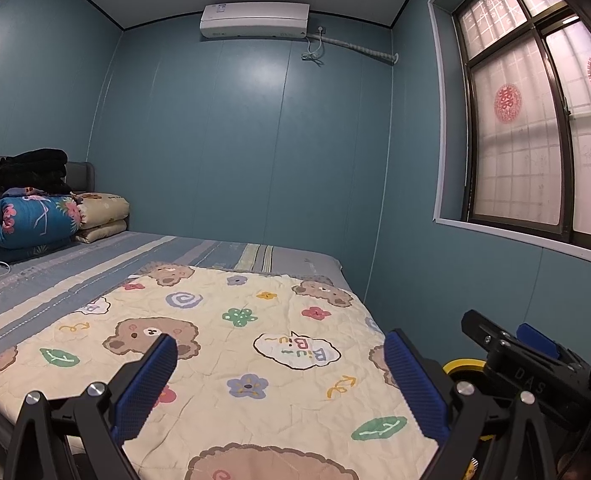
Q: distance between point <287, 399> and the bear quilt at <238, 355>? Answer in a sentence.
The vector from point <287, 399> to the bear quilt at <238, 355> has a length of 0.166 meters.

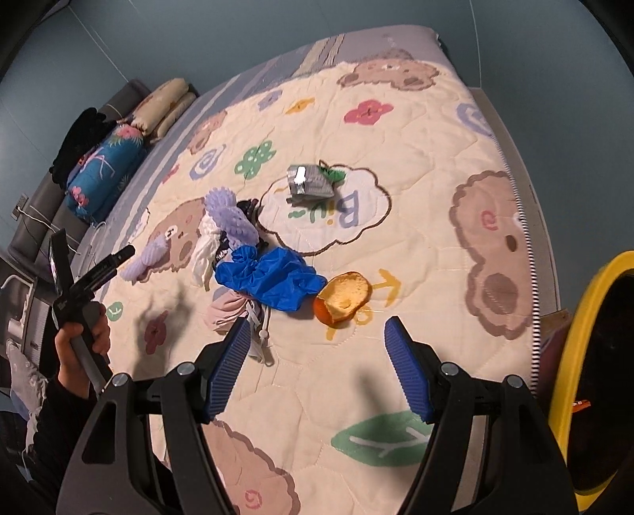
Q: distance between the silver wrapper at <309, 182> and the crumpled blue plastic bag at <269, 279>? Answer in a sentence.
The vector from the silver wrapper at <309, 182> to the crumpled blue plastic bag at <269, 279> has a length of 0.124 meters.

